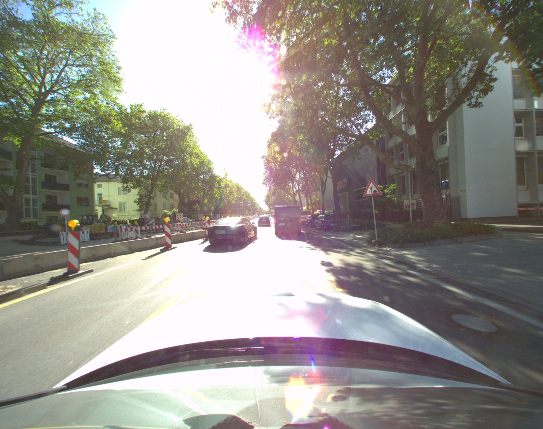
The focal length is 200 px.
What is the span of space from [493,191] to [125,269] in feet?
82.5

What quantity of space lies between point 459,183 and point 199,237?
70.5 ft

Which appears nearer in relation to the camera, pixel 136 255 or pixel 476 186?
pixel 136 255

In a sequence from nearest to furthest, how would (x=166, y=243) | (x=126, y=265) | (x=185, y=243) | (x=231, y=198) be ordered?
(x=126, y=265) → (x=166, y=243) → (x=185, y=243) → (x=231, y=198)

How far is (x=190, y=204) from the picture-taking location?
60589mm

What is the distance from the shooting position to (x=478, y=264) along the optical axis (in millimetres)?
5383

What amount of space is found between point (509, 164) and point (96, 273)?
2733 cm

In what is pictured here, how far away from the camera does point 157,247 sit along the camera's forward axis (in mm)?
10148

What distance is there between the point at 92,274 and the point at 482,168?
2535 cm

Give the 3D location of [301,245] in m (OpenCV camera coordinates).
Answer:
(1.28, 1.54, 9.80)

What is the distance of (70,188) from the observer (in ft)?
96.0

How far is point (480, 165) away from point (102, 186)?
60.9m

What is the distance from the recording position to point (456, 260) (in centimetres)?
587

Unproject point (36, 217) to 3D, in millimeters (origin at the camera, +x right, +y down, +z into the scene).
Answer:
(-29634, 555, 25212)

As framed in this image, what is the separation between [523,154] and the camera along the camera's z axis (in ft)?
56.8

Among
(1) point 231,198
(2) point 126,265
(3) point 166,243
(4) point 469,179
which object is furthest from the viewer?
(1) point 231,198

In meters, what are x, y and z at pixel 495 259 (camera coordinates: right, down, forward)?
(6.12, 1.26, 5.65)

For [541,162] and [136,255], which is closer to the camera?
[136,255]

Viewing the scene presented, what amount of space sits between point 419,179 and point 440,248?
3.68 metres

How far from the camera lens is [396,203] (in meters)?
21.4

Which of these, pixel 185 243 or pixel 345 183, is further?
pixel 345 183

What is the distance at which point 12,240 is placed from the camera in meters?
13.2

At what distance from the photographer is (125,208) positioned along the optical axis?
48083 millimetres
